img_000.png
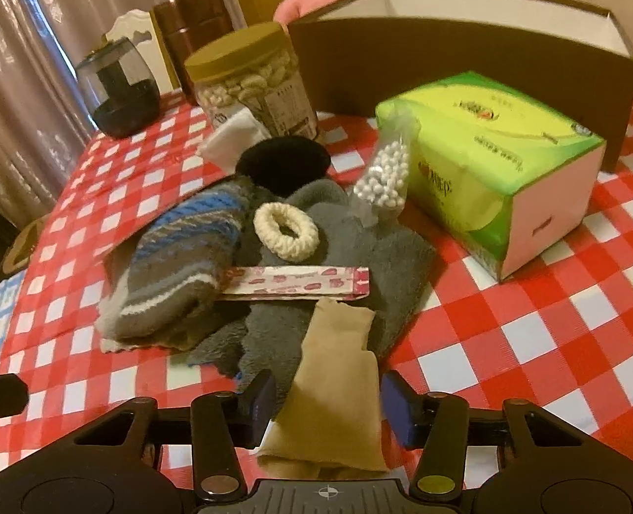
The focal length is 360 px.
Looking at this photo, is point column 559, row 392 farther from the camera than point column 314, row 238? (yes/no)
No.
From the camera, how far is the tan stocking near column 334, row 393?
I'd say 0.167 m.
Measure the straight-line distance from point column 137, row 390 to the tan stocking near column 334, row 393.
~0.153 m
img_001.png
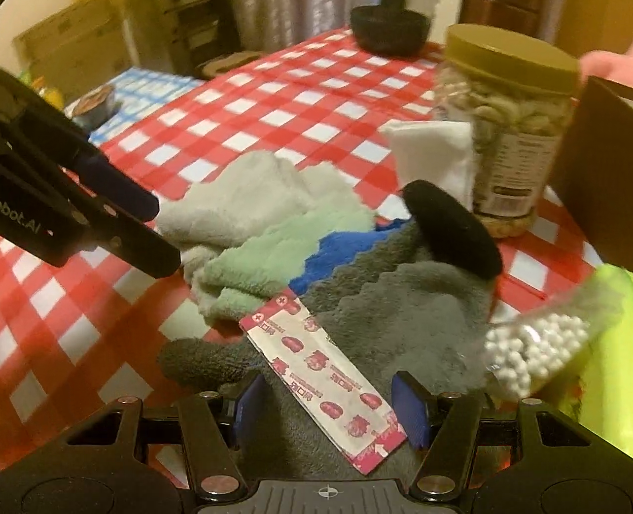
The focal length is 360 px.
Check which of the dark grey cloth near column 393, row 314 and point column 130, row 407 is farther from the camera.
I'd go with the dark grey cloth near column 393, row 314.
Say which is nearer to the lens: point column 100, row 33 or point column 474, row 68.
That's point column 474, row 68.
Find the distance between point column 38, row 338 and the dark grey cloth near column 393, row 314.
The distance is about 0.234 m.
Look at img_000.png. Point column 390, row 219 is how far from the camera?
It's about 0.221 m away.
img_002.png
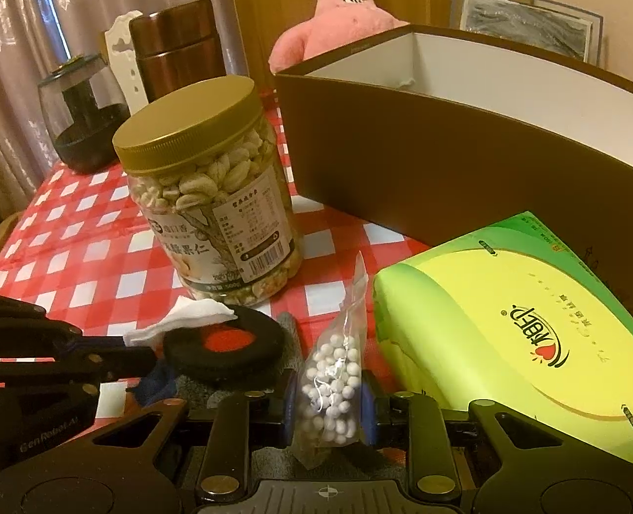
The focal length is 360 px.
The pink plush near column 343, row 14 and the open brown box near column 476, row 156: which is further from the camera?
It would be the pink plush.
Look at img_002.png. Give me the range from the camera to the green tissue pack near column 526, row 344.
That's 0.117 m.
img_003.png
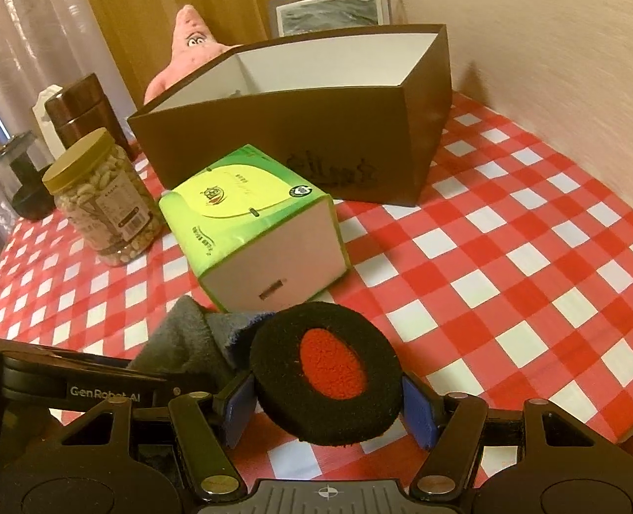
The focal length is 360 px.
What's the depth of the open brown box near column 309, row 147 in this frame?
It's 0.322 m away.
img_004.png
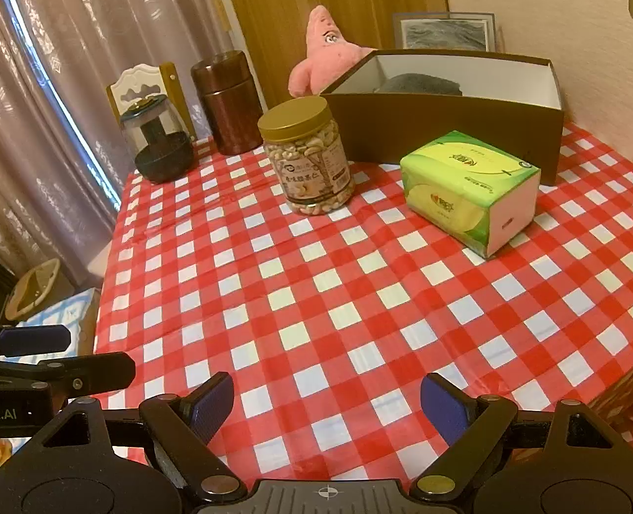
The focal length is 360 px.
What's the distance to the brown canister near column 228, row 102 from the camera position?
The depth is 0.631 m.
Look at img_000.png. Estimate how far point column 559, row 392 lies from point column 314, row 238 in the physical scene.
Approximately 0.177 m.
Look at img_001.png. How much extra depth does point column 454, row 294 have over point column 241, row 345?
Depth difference is 0.030 m.
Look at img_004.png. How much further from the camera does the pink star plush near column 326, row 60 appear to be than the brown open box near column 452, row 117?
Roughly 0.212 m farther from the camera.
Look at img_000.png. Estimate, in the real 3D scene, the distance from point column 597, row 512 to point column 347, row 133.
They're about 0.379 m apart.
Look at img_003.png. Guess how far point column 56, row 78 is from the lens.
1.134 m.
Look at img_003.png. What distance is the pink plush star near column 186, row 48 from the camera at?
Close to 0.552 m.
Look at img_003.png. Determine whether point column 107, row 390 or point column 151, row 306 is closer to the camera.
Closer: point column 107, row 390
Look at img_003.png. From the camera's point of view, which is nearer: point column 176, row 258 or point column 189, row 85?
Point column 176, row 258 is nearer the lens.
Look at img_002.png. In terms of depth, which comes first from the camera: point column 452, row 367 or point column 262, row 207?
Point column 452, row 367 sits closer.
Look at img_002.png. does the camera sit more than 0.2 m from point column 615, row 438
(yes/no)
No.
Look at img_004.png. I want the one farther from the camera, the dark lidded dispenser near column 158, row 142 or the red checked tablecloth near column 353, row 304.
The dark lidded dispenser sits farther back.
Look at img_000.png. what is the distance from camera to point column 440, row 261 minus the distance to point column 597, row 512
It's 0.203 m farther away.
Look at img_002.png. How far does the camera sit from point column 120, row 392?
0.217 m, roughly.
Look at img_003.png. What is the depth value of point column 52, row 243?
It's roughly 0.485 m from the lens.
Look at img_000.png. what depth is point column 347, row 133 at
Somewhere near 0.374 m.
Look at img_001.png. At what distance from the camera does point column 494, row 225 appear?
0.240 m.
